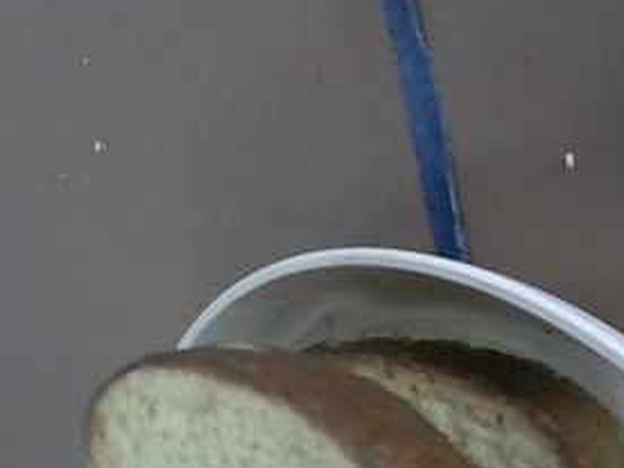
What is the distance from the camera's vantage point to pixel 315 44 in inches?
9.25

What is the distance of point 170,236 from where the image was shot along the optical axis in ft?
0.96

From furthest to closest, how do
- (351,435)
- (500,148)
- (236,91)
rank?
(236,91) → (500,148) → (351,435)

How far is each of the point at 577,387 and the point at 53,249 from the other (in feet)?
0.67

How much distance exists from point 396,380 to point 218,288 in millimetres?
109

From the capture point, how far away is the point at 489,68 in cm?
20.2

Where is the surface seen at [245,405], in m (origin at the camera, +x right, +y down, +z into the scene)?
(-0.010, 0.026, 0.158)

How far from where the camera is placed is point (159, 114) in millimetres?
283

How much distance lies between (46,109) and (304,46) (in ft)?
0.38

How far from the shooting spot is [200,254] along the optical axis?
0.28 metres

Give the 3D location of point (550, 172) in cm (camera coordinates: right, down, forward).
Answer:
(4.5, -1.2, 19.7)

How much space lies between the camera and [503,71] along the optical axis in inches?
7.87

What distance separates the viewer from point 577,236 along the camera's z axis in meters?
0.20

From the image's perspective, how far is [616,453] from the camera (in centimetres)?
17.5

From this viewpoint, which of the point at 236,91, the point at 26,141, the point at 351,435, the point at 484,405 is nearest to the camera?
the point at 351,435

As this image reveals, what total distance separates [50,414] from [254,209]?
145mm

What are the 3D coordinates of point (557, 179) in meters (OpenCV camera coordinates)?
(0.046, -0.010, 0.196)

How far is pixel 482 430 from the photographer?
17.3 cm

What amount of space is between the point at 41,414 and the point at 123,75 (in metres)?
0.14

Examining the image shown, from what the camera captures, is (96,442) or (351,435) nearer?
(351,435)

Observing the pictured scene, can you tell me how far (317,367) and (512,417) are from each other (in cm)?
3.4

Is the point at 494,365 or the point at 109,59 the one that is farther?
the point at 109,59
